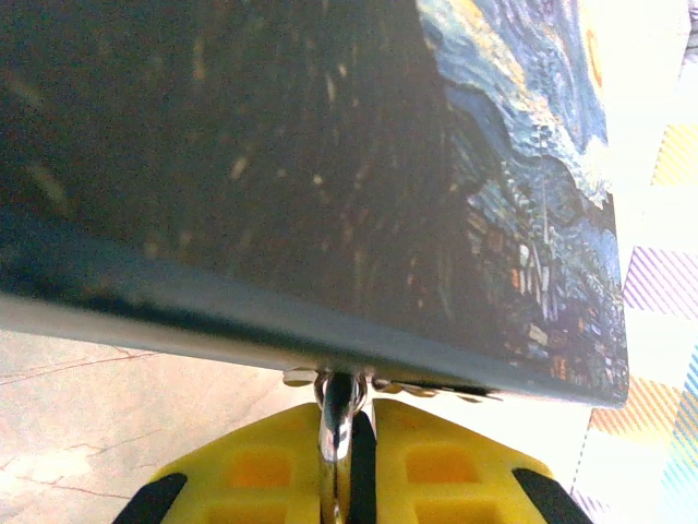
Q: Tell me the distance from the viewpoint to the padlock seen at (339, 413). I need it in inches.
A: Approximately 2.4 inches.
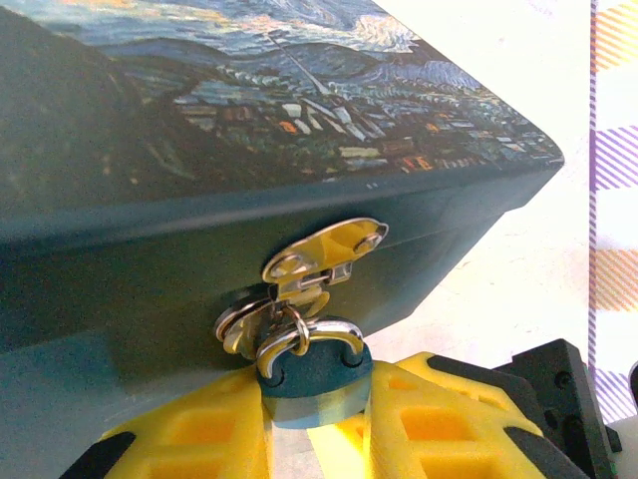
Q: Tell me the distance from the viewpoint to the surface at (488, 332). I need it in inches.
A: Approximately 13.8 inches.
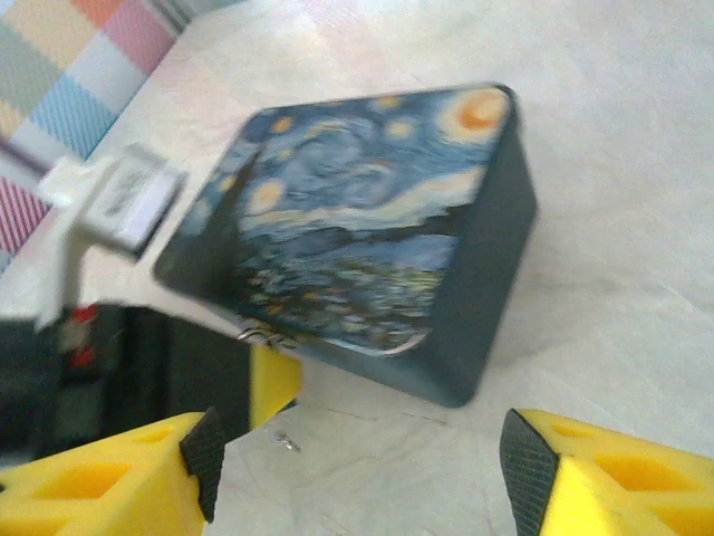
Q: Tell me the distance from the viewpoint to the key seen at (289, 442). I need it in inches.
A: Approximately 9.5 inches.
